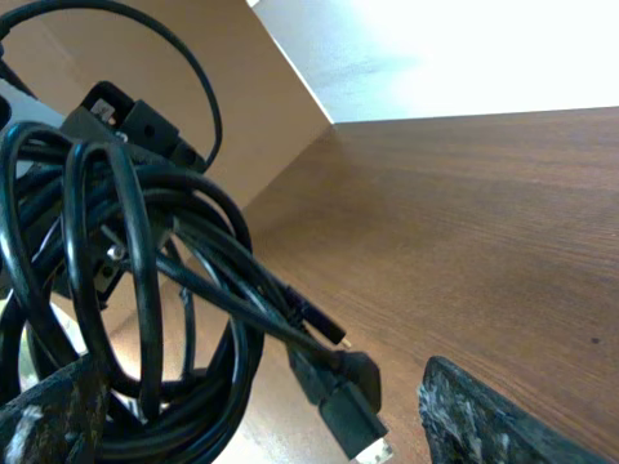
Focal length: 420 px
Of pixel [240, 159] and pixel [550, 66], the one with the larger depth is pixel [240, 159].
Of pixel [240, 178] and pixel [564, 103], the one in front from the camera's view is pixel [564, 103].
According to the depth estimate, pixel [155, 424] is 12.1 cm from the camera.
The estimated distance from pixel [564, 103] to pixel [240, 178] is 69.5 cm.
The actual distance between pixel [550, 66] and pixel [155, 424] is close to 65.5 cm.
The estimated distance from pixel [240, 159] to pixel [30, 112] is 89.2 cm.
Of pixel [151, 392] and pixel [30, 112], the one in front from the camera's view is pixel [151, 392].
